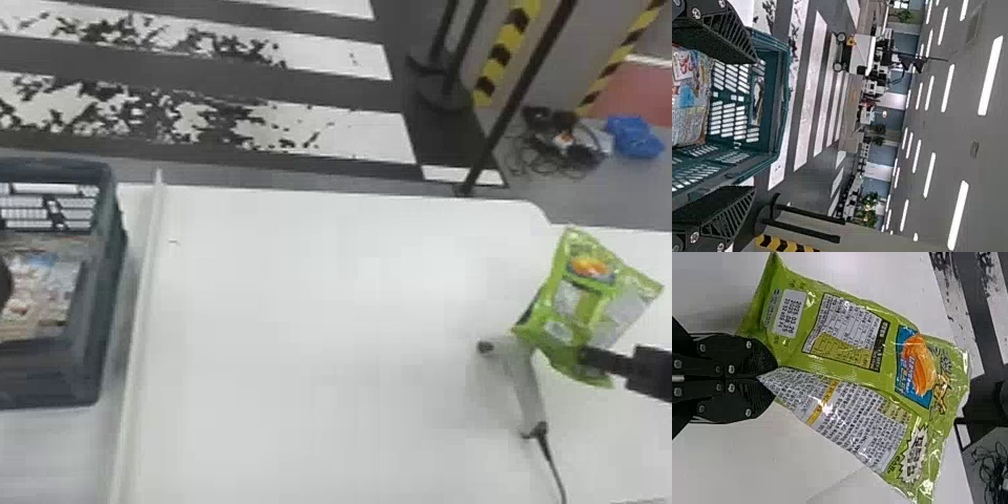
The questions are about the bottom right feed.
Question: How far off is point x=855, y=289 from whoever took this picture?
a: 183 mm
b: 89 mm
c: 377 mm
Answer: c

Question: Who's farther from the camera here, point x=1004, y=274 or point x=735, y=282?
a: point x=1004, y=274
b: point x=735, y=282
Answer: a

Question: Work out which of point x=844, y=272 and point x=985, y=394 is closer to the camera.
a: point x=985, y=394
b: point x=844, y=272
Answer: b

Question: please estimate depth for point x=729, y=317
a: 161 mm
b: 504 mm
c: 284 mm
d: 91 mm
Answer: c

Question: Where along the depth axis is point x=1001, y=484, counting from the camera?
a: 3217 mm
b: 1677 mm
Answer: b

